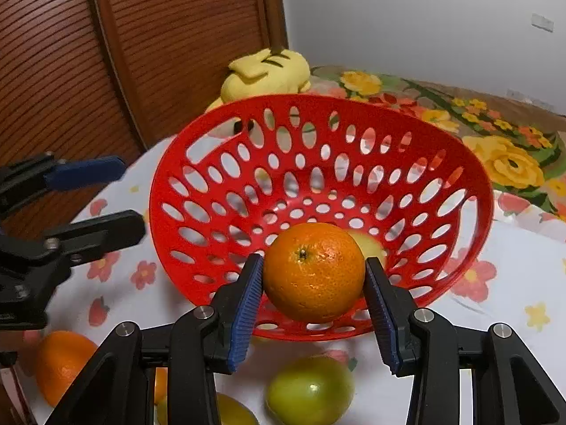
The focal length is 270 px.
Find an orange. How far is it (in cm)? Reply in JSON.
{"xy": [313, 271], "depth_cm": 10.2}
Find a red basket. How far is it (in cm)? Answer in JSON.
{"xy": [475, 181], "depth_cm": 16.3}
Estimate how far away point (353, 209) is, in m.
0.28
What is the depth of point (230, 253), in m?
0.22
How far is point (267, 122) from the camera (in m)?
0.28
